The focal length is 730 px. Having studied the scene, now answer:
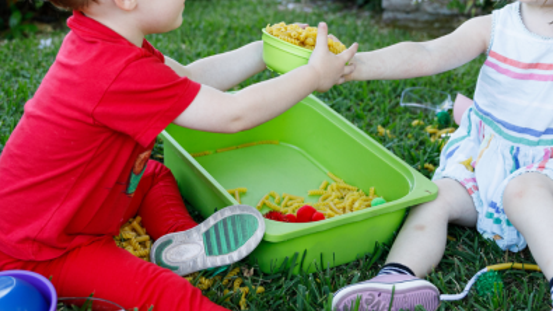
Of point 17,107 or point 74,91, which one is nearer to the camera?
point 74,91

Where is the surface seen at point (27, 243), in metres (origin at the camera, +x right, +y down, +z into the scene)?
(-0.54, 0.19, 1.61)

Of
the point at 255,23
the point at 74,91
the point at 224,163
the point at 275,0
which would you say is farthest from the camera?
the point at 275,0

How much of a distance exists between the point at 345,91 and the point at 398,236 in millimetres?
1132

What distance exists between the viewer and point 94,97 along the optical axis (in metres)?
1.53

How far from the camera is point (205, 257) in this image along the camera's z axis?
1.69 meters

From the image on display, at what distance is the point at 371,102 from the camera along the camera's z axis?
2748 mm

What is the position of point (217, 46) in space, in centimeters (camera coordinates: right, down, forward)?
(-27, -50, 333)

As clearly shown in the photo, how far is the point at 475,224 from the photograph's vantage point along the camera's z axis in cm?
197

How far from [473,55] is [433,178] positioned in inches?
14.6

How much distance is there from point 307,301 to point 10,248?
661 millimetres

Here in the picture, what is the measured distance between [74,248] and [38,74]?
1541mm

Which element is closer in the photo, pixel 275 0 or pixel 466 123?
pixel 466 123

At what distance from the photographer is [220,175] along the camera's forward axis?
2351 millimetres

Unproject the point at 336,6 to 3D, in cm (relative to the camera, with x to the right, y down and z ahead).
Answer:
(36, -89, 429)

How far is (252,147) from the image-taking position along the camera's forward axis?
2521mm

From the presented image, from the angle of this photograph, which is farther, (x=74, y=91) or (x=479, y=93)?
(x=479, y=93)

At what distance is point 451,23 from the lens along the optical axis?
3.75 meters

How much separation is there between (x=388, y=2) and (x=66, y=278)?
266cm

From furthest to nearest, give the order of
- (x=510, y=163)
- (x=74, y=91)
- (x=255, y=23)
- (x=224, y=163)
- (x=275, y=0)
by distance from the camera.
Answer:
(x=275, y=0)
(x=255, y=23)
(x=224, y=163)
(x=510, y=163)
(x=74, y=91)

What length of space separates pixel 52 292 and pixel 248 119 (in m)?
0.53

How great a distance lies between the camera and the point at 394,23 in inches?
151

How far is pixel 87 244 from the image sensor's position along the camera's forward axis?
168 centimetres
